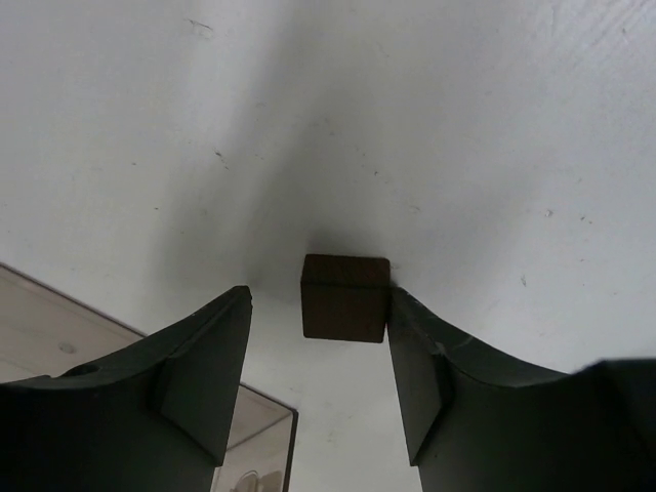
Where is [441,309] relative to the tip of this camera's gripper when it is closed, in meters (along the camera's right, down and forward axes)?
(0.047, 0.005, 0.001)

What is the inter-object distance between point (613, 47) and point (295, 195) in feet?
0.28

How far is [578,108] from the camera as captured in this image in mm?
99

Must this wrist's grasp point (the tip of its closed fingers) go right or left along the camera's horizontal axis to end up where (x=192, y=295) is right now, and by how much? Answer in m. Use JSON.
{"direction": "left", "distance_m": 0.048}

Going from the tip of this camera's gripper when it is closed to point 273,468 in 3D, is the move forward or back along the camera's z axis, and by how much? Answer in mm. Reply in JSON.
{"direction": "forward", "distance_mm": 37}

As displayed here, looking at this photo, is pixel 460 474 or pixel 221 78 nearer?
pixel 460 474

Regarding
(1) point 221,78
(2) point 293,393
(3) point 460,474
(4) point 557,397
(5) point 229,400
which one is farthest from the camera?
(2) point 293,393

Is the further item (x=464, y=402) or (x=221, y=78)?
(x=221, y=78)

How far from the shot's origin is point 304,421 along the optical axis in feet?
0.71

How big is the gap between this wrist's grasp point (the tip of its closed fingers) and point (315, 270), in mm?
18

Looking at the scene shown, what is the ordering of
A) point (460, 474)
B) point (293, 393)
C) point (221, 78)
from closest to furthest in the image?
point (460, 474), point (221, 78), point (293, 393)

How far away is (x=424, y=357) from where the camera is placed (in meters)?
0.09

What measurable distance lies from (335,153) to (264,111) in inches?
0.87

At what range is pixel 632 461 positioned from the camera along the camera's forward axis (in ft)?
0.11

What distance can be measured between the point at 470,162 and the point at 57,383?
10.5 cm

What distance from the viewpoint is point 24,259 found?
15.1cm

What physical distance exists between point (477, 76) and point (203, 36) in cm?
6.7

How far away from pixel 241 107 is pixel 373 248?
6.0 cm

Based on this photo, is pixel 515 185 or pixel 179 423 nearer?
pixel 179 423

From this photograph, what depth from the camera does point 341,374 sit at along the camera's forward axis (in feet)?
0.60

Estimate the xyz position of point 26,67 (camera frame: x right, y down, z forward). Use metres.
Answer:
(-0.079, -0.048, 0.103)

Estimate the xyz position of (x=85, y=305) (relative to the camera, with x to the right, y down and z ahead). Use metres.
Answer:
(-0.103, 0.023, 0.166)

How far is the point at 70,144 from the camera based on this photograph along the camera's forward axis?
0.383 feet

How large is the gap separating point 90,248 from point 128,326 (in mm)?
45

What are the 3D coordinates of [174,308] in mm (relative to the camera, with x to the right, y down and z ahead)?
(-64, 23, 163)

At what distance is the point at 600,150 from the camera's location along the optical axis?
0.11 meters

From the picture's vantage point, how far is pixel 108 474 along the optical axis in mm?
63
